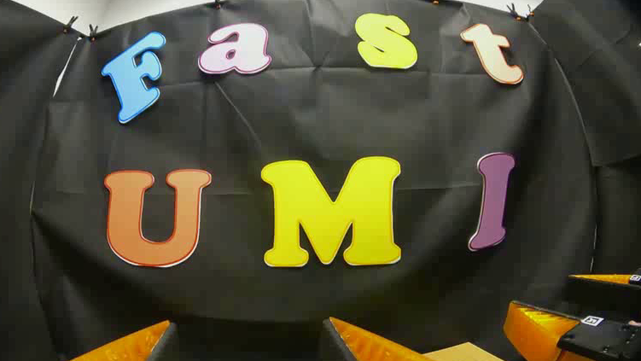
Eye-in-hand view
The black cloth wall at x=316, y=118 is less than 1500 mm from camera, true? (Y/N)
Y
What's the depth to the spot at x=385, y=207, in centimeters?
66.6 cm
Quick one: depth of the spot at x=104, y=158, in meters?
0.607 m
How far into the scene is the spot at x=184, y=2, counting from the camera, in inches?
30.1 in
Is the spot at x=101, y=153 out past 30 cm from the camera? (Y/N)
Y
